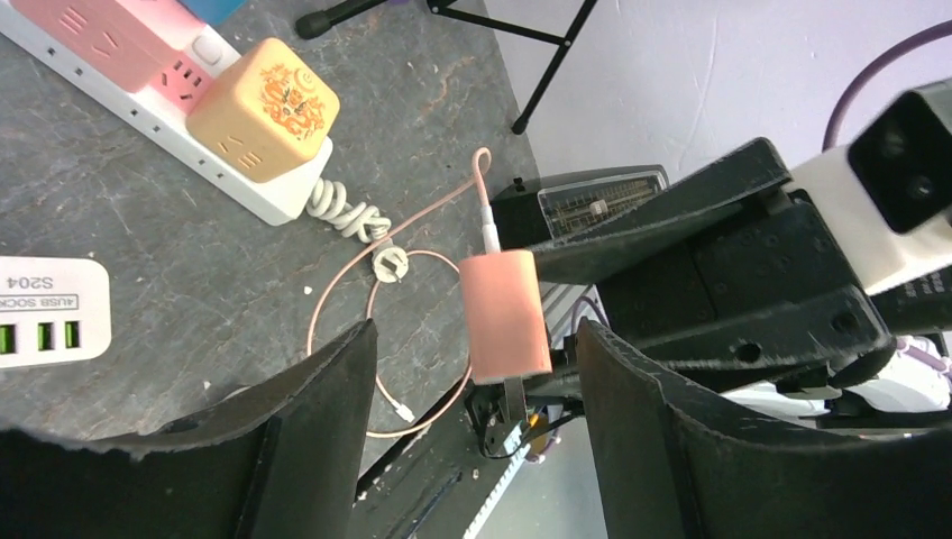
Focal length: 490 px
Q1. Reading the photo row by row from the top, which of the long white power strip located at (275, 199) or the small white power strip located at (54, 289) would you reach first?
A1. the long white power strip

Q2. If you crop this photo a little at a time from the top edge, which of the long white power strip located at (275, 199) or the pink block-shaped plastic charger plug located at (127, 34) gets cut off first?
A2. the pink block-shaped plastic charger plug

Q3. If the gripper swept sideways toward the small white power strip located at (54, 289), which of its sides, left or right, would the gripper reach first, as seen from the camera?
A3. right

Q4. Suppose the picture is mirrored top-to-bottom. Is the long white power strip located at (275, 199) then to the left or right of the small white power strip located at (54, 289)?
A4. right

Q5. If paper is unrolled rightward across the image from beyond both, which of the pink block-shaped plastic charger plug or the long white power strip located at (275, 199) vanishes under it second?
A5. the long white power strip

Q6. From which side should air be blown at the pink block-shaped plastic charger plug to move it away from the photo's middle, left or right?
A6. right

